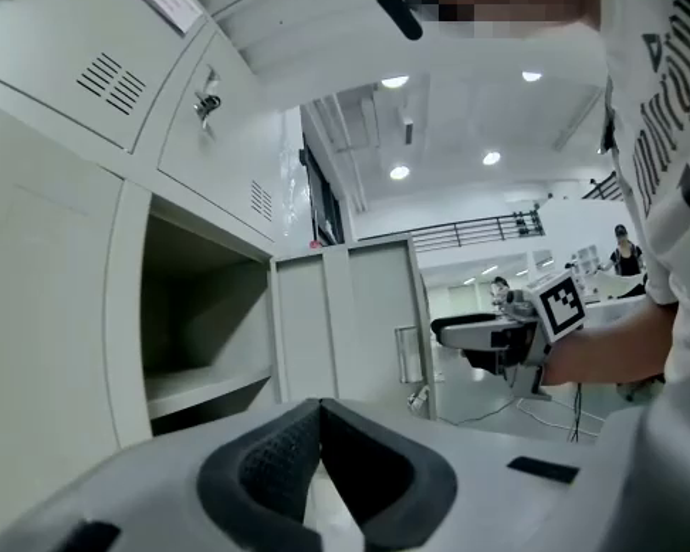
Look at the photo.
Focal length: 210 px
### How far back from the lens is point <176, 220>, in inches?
7.8

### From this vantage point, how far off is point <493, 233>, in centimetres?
593.5

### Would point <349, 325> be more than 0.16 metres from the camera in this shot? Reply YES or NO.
YES

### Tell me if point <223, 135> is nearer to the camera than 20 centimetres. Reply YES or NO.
NO

